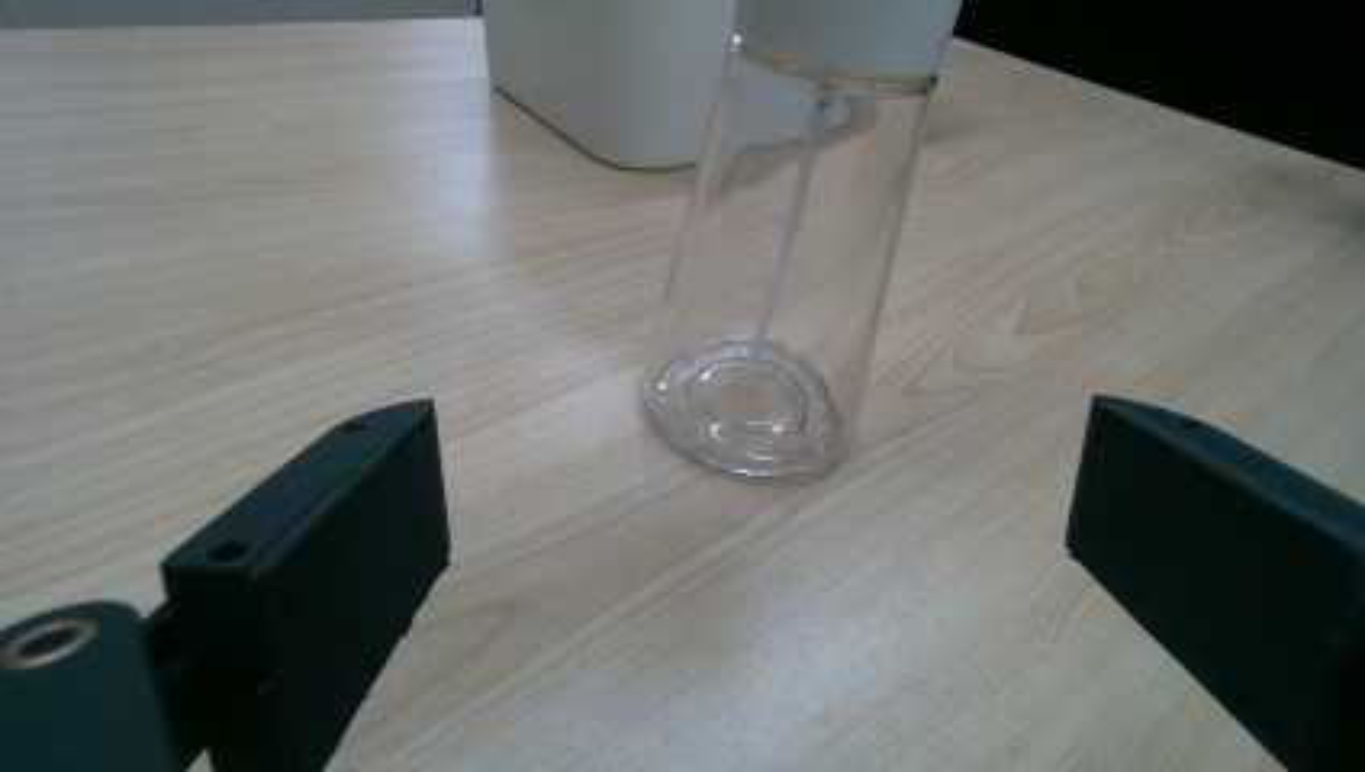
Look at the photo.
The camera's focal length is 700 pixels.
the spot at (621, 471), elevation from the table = 0.0 inches.
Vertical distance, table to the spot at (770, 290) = 2.1 inches.
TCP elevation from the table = 2.4 inches.
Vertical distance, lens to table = 5.4 inches.
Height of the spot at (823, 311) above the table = 1.9 inches.
